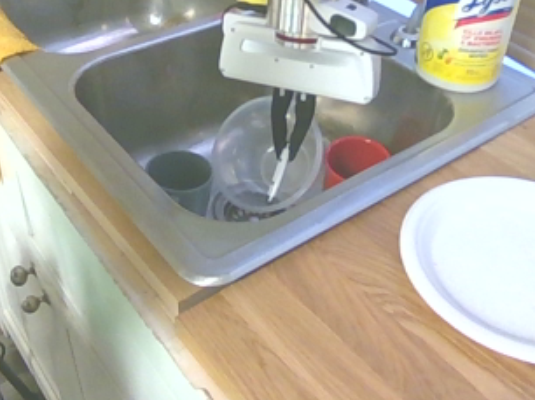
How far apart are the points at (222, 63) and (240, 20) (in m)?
0.063
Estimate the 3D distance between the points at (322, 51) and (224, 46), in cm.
12.7
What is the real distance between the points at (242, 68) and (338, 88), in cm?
12.5
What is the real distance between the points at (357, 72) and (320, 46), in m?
0.052
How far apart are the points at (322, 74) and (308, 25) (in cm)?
6.8
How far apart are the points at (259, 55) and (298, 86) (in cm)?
6.1
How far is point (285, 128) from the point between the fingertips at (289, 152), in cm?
3.9
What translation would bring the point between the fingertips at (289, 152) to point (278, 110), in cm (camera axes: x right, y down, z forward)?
-1.6, -5.4, -2.6
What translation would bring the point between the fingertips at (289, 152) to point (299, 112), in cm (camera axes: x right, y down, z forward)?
0.9, -5.2, -3.8
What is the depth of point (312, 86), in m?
0.823
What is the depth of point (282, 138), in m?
0.874
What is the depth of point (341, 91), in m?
0.807
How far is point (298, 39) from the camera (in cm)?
79.8
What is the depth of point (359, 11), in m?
0.788
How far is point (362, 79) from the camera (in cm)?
79.0
